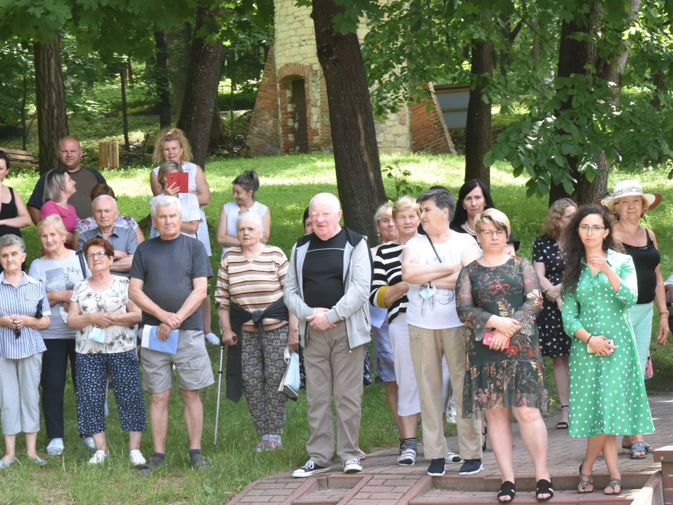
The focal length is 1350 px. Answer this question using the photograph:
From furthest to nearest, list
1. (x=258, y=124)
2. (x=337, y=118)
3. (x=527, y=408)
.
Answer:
1. (x=258, y=124)
2. (x=337, y=118)
3. (x=527, y=408)

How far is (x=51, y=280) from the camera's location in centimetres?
1095

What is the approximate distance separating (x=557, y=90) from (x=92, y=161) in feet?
81.6

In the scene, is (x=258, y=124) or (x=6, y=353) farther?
(x=258, y=124)

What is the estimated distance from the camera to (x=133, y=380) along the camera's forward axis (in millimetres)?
10482

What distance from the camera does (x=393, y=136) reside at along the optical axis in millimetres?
35520

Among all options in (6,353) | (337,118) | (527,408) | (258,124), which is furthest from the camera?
(258,124)

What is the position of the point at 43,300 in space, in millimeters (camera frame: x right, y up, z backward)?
(-2302, -380, -10613)

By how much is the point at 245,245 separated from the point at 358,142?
3.66 meters

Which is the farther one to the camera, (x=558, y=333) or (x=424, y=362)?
(x=558, y=333)

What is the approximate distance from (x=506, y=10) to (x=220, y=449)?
4950mm

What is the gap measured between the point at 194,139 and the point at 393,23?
15.9ft

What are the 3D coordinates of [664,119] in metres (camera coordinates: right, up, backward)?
(3.69, 1.49, -15.29)

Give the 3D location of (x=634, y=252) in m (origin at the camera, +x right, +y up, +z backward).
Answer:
(2.20, 0.00, -10.02)

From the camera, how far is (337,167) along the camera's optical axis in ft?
45.8

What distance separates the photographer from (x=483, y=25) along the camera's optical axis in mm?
19523

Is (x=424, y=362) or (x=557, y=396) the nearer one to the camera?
(x=424, y=362)

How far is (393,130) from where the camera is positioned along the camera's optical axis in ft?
116

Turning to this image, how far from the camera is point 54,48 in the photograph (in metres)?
18.1

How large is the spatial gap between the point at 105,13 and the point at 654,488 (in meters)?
6.27

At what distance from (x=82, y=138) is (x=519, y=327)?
114 ft

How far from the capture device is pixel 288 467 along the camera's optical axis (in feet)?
33.2

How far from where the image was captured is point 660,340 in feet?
33.5
